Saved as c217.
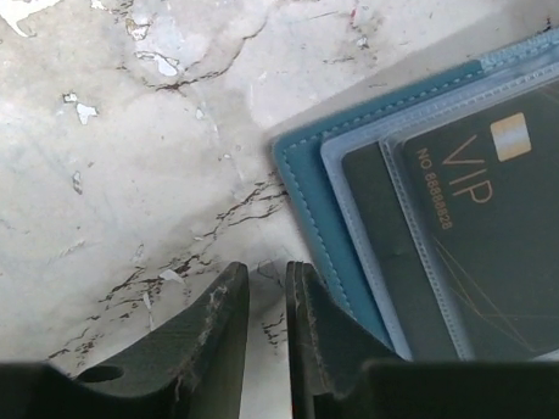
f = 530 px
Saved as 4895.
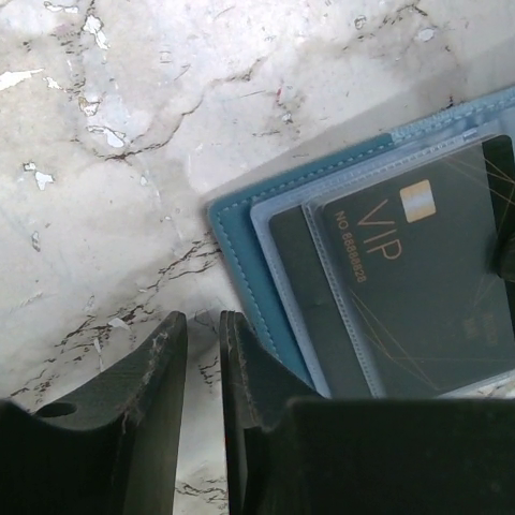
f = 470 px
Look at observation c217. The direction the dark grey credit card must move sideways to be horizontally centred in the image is left.
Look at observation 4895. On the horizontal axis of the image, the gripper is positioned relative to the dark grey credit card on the left.
